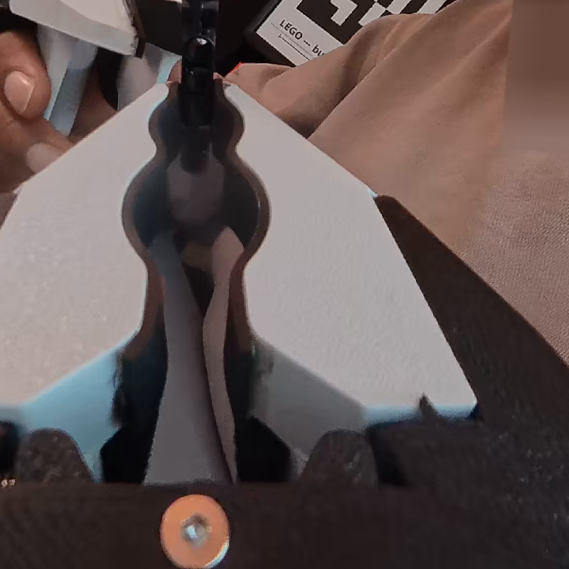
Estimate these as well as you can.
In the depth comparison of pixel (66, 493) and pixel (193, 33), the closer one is pixel (66, 493).
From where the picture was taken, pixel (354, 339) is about 3 inches away.
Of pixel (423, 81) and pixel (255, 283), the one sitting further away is pixel (423, 81).
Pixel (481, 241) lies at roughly 10 inches from the camera.
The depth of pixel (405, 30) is 15 inches.
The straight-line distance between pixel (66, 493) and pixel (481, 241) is 9 inches.
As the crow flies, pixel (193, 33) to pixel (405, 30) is 12 inches.
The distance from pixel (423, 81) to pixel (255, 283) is 12 inches.
